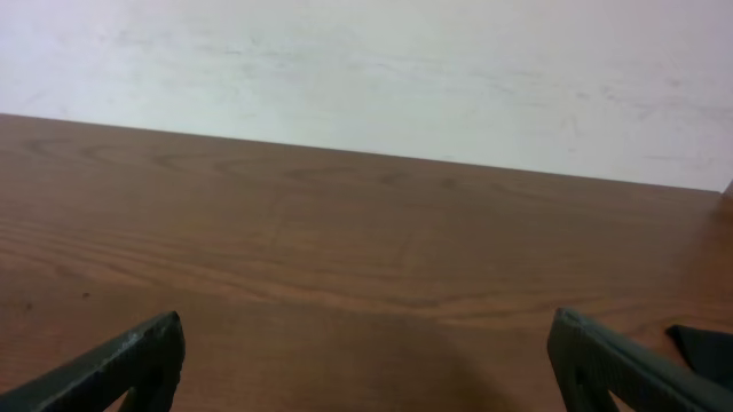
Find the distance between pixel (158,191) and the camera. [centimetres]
Approx. 45.3 centimeters
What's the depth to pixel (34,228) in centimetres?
Approx. 37.4 centimeters
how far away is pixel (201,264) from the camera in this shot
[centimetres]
Approx. 35.0 centimeters
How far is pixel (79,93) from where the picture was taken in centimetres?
Approx. 59.2 centimeters
